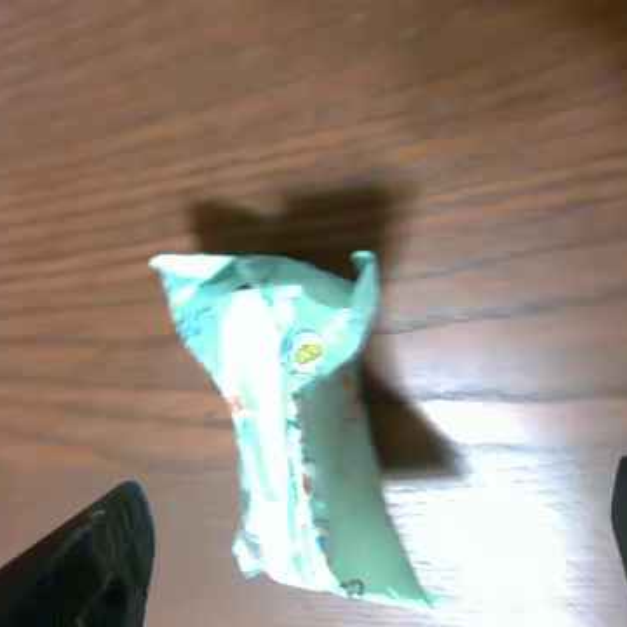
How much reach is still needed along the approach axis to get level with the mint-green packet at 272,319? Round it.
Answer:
About 7 cm, forward only.
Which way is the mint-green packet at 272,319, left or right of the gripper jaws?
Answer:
Left, no doubt.
